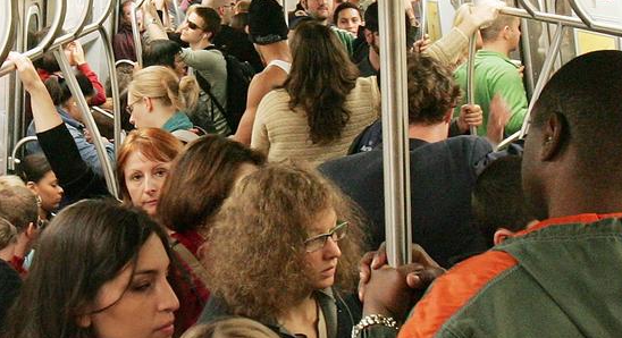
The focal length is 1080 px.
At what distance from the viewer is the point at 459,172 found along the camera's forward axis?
305cm

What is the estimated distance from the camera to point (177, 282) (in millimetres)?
2763

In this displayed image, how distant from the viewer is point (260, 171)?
8.55 ft

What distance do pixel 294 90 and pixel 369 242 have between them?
4.44ft

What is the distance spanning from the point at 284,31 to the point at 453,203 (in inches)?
124

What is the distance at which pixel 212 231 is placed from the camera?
2631 mm

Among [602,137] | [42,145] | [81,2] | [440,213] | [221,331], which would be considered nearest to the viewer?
[602,137]

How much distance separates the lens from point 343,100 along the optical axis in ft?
14.3

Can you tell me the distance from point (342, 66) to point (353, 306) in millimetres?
1731

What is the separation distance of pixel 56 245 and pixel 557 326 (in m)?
1.08

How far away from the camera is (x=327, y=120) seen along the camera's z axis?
4.30 meters

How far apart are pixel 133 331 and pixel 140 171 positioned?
168 cm

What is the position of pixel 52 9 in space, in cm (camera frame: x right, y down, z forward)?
(-213, -131, 900)

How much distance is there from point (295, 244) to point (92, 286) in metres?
0.56

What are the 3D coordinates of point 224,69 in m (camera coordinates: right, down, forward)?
(-0.55, -0.63, 6.87)

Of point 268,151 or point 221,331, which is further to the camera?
point 268,151

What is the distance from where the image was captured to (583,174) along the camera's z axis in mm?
1549

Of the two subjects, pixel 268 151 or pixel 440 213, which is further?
pixel 268 151

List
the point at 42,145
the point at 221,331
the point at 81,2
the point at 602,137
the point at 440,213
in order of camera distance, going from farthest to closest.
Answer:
1. the point at 81,2
2. the point at 42,145
3. the point at 440,213
4. the point at 221,331
5. the point at 602,137

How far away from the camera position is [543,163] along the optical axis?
1.60 m

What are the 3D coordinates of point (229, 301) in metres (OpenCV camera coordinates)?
(-0.18, 0.30, 2.45)

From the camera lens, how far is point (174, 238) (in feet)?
9.76

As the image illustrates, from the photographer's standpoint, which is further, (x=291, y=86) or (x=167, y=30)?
(x=167, y=30)
